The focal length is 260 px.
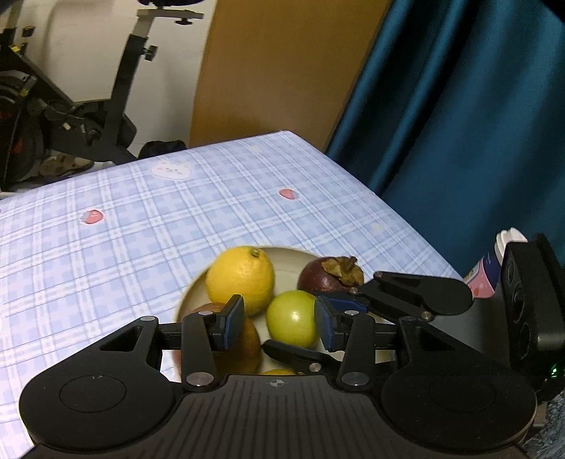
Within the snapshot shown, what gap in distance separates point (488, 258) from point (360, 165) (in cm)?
40.2

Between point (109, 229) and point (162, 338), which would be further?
point (109, 229)

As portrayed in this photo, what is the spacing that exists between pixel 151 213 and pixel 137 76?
3.023 ft

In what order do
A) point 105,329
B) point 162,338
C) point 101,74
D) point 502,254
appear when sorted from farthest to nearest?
point 101,74 > point 502,254 > point 105,329 > point 162,338

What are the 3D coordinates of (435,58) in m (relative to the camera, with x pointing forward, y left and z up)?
(0.336, -0.287, 0.327)

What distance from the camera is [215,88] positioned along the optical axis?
432mm

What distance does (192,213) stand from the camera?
289 mm

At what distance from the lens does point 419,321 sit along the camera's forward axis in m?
0.085

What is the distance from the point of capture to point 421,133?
1.344 feet

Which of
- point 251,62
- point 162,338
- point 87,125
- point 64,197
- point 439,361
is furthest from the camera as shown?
point 87,125

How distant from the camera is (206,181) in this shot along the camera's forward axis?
33.4cm

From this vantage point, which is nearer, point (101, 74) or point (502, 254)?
point (502, 254)

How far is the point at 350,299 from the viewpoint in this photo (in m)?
0.179

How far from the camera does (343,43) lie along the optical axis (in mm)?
395

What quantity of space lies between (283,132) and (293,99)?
0.244ft

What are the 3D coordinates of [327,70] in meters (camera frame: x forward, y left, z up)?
(0.438, -0.095, 0.327)

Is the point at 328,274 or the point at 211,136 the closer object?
the point at 328,274

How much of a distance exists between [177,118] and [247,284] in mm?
1077

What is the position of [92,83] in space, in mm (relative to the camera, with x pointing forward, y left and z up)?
(752, 781, 641)

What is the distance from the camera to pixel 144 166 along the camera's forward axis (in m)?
0.324

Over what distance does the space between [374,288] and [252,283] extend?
0.090 meters

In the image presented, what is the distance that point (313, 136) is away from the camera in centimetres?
55.7

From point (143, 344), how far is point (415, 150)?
506mm
